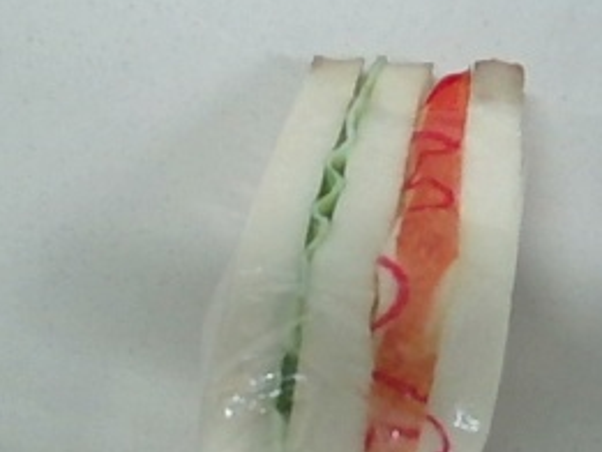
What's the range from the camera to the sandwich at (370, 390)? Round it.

Somewhere near 0.14 meters.

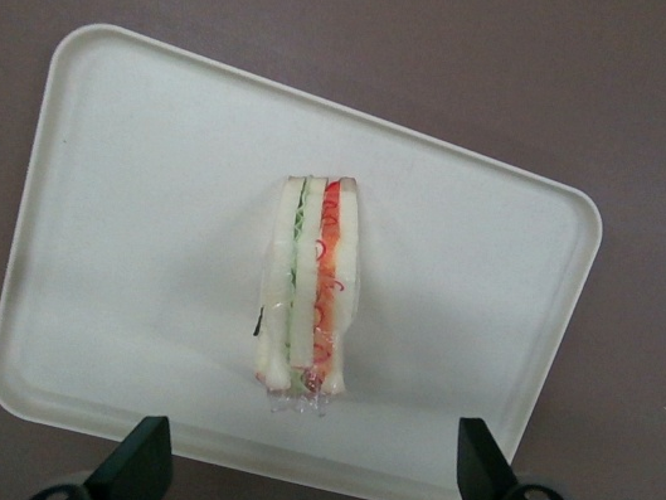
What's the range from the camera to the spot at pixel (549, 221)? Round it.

Somewhere near 0.34 meters.

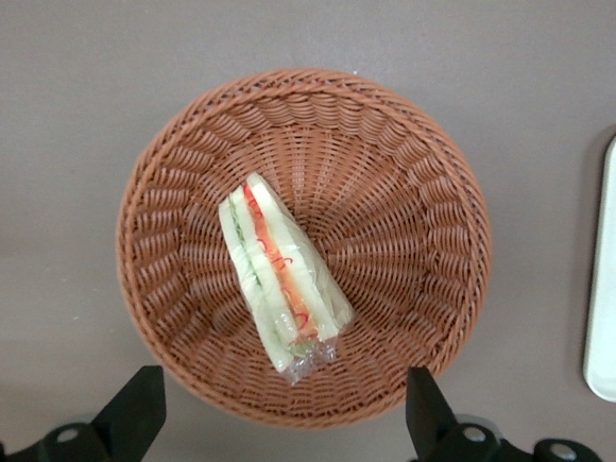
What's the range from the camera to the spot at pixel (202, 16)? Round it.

Somewhere near 0.34 meters.

